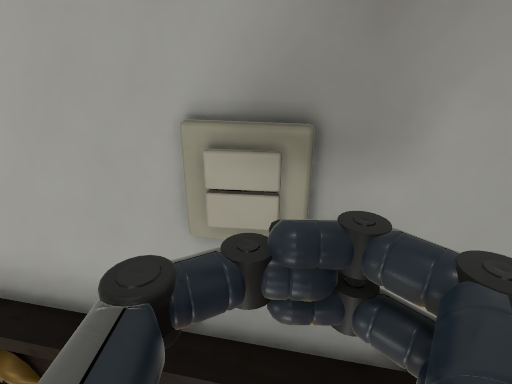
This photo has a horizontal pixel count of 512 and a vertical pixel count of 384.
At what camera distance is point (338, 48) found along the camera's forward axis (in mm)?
164

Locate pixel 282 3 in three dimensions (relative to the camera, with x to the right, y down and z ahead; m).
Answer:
(0.015, -0.104, 0.162)

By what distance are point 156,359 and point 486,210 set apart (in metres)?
0.200

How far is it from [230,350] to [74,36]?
0.263 m

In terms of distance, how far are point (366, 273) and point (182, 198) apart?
162 millimetres

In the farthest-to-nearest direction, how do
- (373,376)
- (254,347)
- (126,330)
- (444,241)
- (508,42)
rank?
(254,347), (373,376), (444,241), (508,42), (126,330)

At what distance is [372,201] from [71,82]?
0.221 meters

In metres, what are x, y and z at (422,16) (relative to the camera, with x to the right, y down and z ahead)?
(0.086, -0.090, 0.151)

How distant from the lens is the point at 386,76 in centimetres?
16.4

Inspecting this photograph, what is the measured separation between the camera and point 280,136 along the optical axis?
0.582 feet

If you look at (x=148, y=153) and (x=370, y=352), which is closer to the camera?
(x=148, y=153)

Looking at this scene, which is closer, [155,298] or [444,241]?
[155,298]

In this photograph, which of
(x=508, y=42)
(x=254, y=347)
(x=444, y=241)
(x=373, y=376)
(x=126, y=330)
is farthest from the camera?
(x=254, y=347)

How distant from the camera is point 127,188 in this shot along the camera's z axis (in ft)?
0.745

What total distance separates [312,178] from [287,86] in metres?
0.060

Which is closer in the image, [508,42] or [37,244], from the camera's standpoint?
[508,42]

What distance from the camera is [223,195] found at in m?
0.191

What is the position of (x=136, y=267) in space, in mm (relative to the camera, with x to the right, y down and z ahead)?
(-34, 21, 83)

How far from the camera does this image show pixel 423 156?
0.175 metres

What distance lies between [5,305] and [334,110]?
363mm

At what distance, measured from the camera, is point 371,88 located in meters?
0.168

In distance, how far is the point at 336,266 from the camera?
8.9 centimetres

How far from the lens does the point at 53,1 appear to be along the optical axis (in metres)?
0.187
